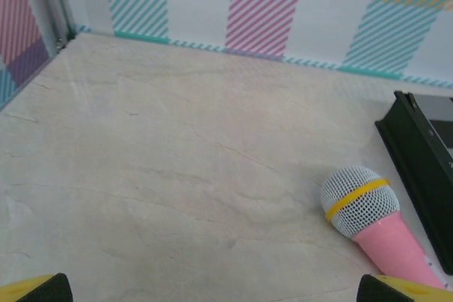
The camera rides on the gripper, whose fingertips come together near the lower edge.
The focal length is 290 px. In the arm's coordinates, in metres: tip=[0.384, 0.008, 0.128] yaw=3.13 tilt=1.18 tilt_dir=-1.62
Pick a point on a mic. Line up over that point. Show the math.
Mic: pixel (365, 217)
Where the gripper would land: below the picture
Offset right in the picture ≈ 0.113 m
Offset up in the picture ≈ 0.079 m
Picture right, in the arm's axes = (cos(yaw), sin(yaw)) = (cos(3.13), sin(3.13)) = (-1.000, 0.012)
Picture up, in the arm's axes = (-sin(yaw), cos(yaw)) = (-0.012, -1.000)
Move = offset right × picture right + offset up × picture up = 0.113 × (-1.000, 0.012) + 0.079 × (-0.012, -1.000) = (-0.114, -0.078) m
New position = tip + move = (0.384, 0.008) + (-0.114, -0.078) = (0.270, -0.070) m
Distance to move = √((-0.114)² + (-0.078)²) = 0.138 m
Lined up to begin with (within 0.02 m)? 0.138 ≥ 0.02, so no
